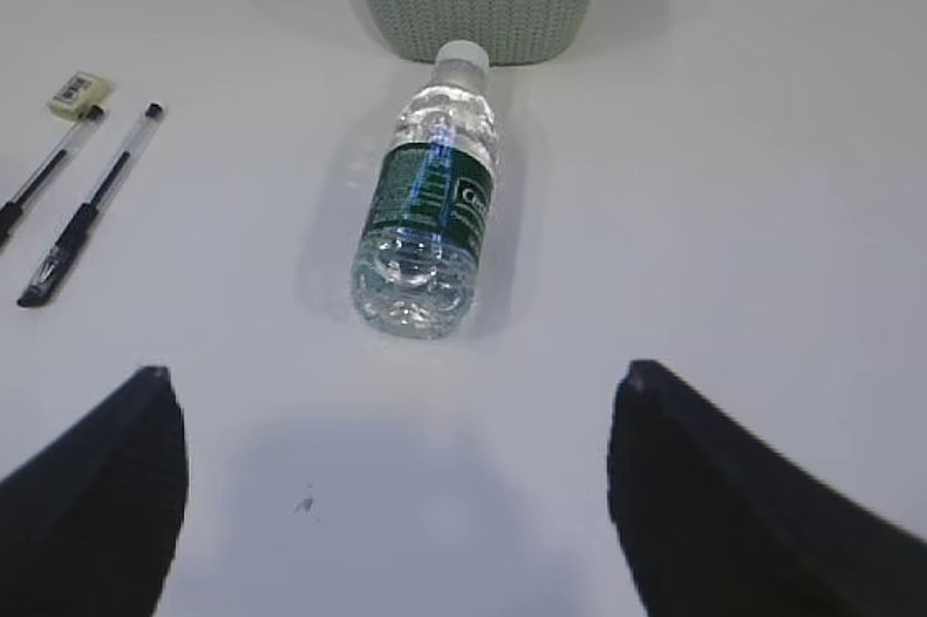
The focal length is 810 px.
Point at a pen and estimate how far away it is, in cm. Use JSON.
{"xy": [55, 266], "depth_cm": 45.0}
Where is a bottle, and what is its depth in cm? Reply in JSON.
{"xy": [423, 233], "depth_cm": 38.1}
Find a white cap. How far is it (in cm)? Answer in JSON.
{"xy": [456, 50], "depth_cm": 46.9}
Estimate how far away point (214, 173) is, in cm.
48.7
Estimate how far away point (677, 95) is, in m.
0.49
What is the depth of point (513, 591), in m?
0.34
